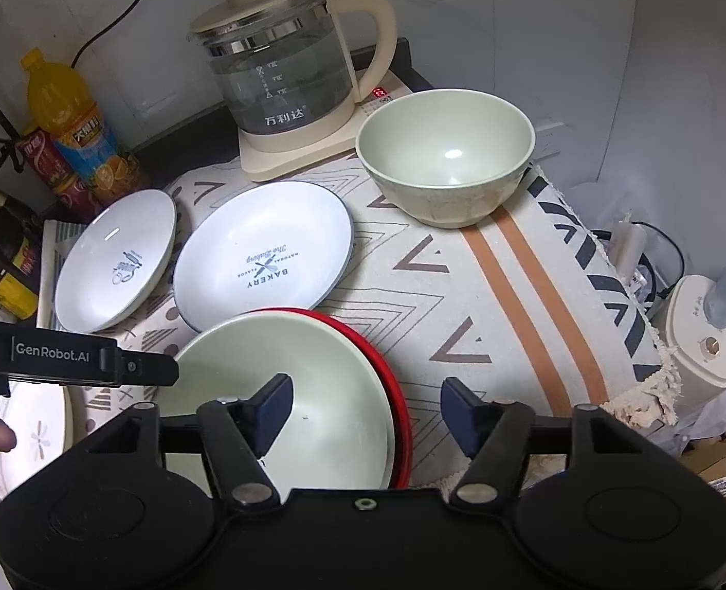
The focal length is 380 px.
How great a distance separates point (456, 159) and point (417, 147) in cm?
3.9

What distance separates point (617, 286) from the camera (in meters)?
0.261

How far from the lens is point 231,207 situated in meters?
0.360

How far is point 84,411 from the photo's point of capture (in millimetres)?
300

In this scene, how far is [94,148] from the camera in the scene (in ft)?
1.195

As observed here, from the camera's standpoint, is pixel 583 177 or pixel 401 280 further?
pixel 583 177

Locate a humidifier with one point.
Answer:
(704,342)

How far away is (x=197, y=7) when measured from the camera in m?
0.345

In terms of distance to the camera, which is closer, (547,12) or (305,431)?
(305,431)

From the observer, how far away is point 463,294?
0.288m

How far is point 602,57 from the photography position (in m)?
0.576

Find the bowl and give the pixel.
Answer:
(299, 393)

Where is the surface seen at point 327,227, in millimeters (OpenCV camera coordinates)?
(-31, -60, 331)

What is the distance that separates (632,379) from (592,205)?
2.398 feet

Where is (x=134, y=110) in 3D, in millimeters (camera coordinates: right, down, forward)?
(-323, -260, 423)

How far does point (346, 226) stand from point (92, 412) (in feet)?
1.017

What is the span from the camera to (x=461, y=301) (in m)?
0.285

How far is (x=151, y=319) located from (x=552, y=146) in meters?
0.850
